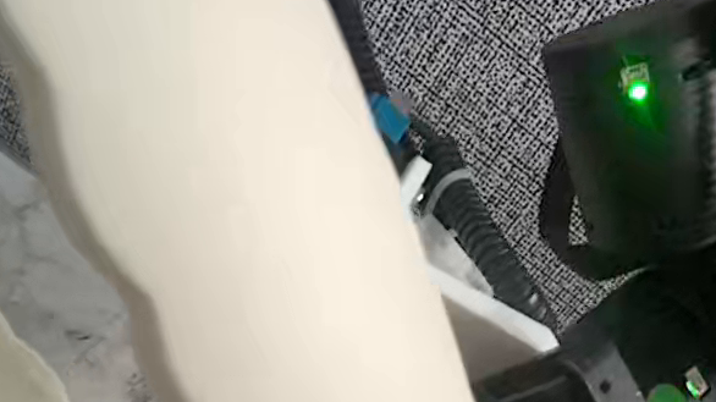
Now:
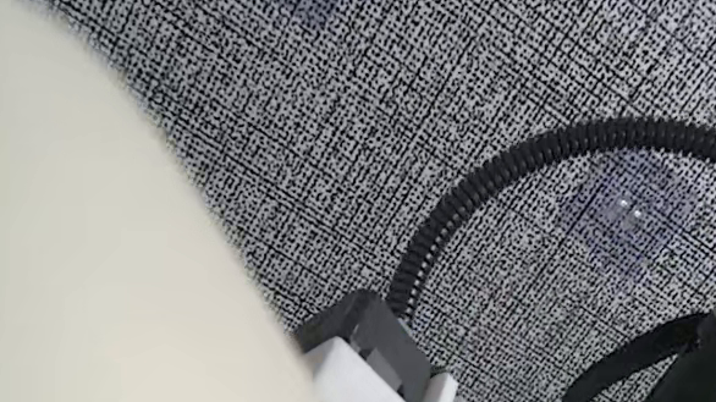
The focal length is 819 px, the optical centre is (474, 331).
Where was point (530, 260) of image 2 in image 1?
out of view
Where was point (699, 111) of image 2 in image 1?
out of view
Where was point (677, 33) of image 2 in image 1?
out of view
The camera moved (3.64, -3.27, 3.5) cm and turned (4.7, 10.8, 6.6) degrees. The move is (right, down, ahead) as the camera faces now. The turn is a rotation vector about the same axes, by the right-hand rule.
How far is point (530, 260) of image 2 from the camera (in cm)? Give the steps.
Match in image 1: out of view, so can't triangulate
Estimated depth ≈ 50.3 cm
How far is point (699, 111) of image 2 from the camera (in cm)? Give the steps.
Match in image 1: out of view, so can't triangulate
Estimated depth ≈ 47.1 cm
